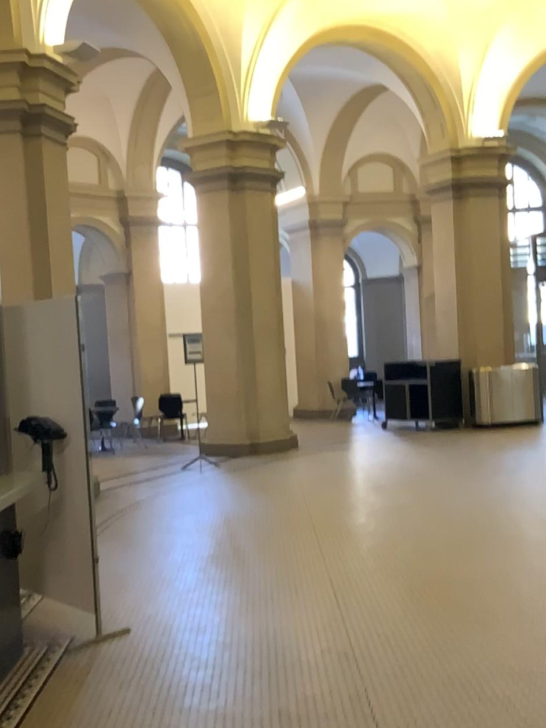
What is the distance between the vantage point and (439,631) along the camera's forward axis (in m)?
4.95

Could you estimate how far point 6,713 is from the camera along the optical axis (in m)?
4.06

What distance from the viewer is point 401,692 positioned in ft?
13.6

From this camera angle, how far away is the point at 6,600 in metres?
4.68

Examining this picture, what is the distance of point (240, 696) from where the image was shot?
13.7ft

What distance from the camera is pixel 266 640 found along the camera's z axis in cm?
493

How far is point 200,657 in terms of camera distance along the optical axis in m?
4.71
